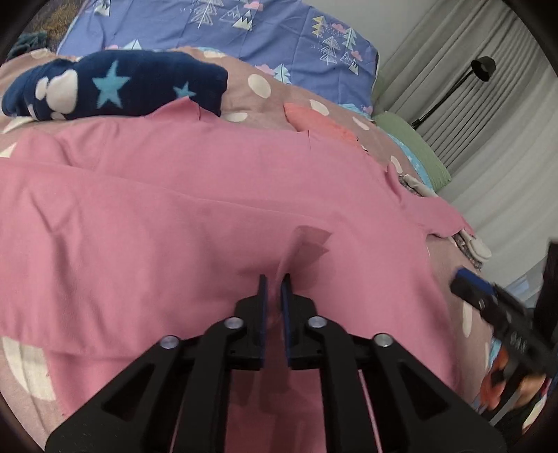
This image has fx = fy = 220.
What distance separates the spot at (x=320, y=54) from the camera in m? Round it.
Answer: 0.74m
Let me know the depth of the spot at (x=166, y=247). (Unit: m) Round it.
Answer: 0.12m
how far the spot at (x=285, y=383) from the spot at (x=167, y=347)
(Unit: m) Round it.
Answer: 0.08m
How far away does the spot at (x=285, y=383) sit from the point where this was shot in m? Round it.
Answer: 0.10m
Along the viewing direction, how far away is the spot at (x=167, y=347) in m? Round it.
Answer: 0.06m
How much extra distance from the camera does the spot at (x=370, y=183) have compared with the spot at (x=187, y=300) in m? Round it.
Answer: 0.17m
